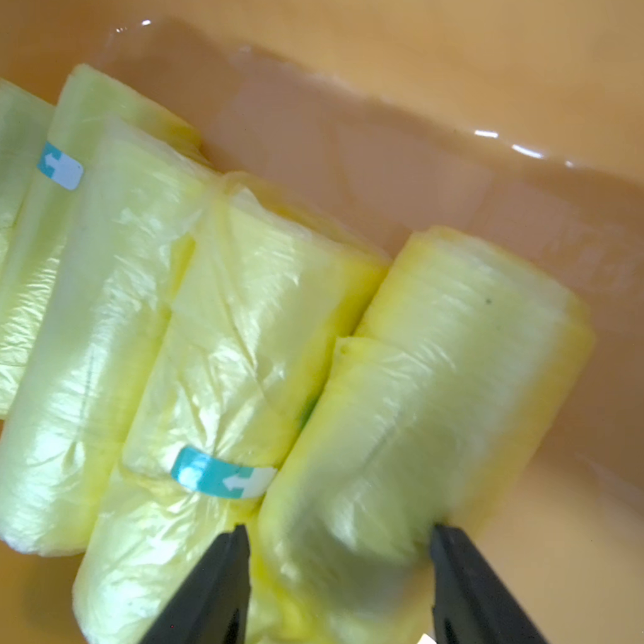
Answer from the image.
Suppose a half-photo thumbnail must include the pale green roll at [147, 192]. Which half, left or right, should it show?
left
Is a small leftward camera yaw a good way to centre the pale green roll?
yes
